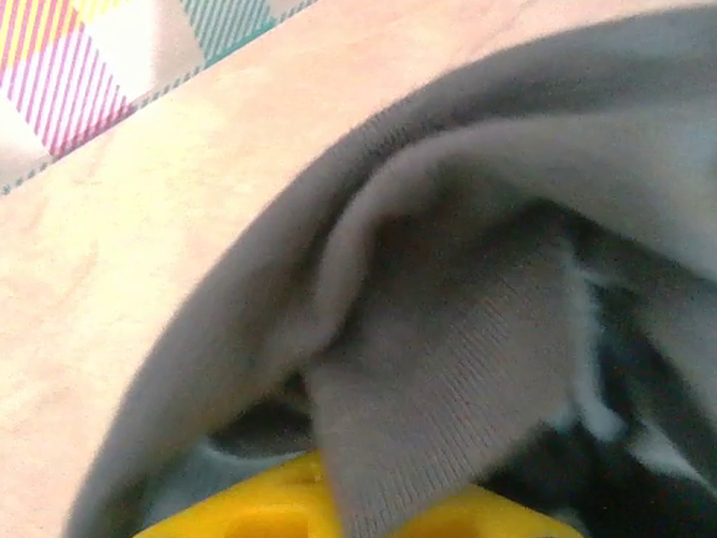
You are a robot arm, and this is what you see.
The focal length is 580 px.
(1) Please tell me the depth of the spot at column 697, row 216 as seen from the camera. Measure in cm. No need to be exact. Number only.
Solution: 6
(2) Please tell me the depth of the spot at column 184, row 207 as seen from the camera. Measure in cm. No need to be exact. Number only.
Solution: 44
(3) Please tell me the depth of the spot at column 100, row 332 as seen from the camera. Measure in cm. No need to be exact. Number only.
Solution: 38
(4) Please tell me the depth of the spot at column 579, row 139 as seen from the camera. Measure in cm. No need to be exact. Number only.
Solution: 6
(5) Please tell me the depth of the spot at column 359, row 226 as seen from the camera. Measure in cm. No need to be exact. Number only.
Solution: 7
